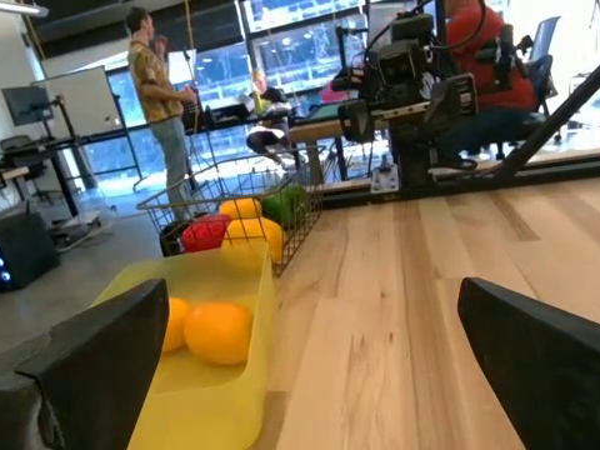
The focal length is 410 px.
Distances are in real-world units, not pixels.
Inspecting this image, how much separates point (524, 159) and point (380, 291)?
0.396 metres

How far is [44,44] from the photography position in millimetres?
4624

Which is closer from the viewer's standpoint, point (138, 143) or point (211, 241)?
point (211, 241)

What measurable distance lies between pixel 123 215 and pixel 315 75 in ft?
8.738

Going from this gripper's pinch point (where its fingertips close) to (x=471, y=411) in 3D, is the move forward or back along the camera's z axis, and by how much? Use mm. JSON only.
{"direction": "forward", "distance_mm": 182}

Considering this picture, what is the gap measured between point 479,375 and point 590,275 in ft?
0.633

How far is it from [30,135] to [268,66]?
268.8 cm

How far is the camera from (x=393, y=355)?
14.18 inches

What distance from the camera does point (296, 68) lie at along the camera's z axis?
4.230 metres

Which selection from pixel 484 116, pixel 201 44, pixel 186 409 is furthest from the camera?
pixel 201 44

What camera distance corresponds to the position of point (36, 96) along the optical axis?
3.606 metres

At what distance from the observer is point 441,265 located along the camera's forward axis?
49.7 cm

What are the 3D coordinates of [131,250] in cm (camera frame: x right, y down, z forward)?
(-151.1, 23.0, 354.2)

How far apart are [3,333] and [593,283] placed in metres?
3.040

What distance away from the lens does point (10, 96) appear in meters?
3.367

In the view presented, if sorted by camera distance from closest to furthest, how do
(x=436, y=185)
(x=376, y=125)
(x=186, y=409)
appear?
(x=186, y=409), (x=376, y=125), (x=436, y=185)

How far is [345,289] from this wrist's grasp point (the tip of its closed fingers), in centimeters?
38.1

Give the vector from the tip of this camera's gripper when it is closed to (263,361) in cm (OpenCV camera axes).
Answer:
(-3.6, 9.8, 23.7)

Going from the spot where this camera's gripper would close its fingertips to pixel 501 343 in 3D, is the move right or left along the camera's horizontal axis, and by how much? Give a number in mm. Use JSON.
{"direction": "right", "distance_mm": 41}

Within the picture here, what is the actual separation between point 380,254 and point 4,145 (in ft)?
15.123

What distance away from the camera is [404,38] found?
1.926 ft

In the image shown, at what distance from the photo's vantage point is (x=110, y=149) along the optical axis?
15.400 feet

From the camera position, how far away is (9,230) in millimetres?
3179

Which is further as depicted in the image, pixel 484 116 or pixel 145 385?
pixel 484 116

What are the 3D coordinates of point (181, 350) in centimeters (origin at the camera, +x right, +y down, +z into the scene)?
(-12.5, 13.2, 41.7)

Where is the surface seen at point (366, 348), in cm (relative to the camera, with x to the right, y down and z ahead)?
(6.1, 11.4, 37.7)

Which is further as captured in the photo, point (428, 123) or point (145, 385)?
point (428, 123)
